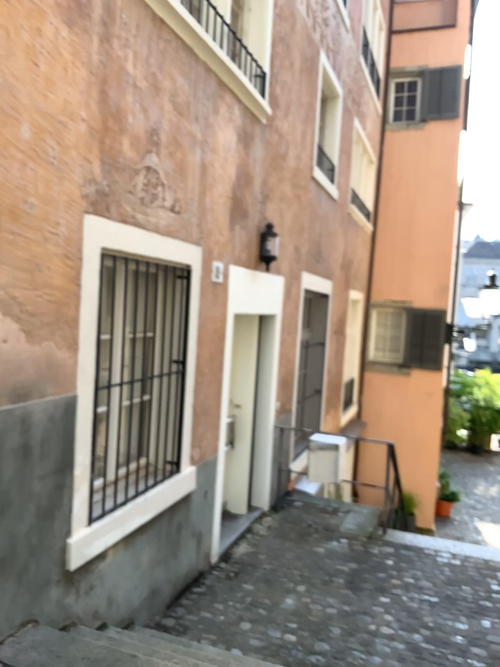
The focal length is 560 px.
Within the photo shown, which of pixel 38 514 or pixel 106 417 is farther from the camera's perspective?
pixel 106 417

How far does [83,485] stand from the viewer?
2.82 m

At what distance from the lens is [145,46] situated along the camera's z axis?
3.10 m

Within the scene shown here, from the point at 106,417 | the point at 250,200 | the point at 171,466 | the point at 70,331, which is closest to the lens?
the point at 70,331

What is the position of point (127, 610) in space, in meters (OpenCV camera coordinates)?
(-0.73, 1.66, 3.38)

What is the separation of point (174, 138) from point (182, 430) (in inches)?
76.1

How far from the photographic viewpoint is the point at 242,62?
14.7ft

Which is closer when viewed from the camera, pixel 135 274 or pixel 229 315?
pixel 135 274

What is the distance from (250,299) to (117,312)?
1675mm

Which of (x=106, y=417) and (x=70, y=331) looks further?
(x=106, y=417)

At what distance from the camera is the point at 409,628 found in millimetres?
3776

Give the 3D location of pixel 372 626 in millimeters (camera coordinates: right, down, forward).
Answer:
(826, 1968, 3789)

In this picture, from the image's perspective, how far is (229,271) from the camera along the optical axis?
4558 millimetres

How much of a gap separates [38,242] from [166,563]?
7.93 feet

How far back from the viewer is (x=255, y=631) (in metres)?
3.66

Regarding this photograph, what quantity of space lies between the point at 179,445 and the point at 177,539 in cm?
66

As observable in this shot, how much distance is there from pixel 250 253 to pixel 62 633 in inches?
126

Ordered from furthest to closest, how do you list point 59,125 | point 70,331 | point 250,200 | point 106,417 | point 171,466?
point 250,200 > point 171,466 > point 106,417 > point 70,331 > point 59,125

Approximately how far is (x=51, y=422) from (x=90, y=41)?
1.79 metres

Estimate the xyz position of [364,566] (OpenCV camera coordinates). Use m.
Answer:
(0.95, 1.92, 4.65)

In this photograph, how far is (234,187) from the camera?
14.7ft

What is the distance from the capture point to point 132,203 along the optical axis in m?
3.09

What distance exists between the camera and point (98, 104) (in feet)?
8.96
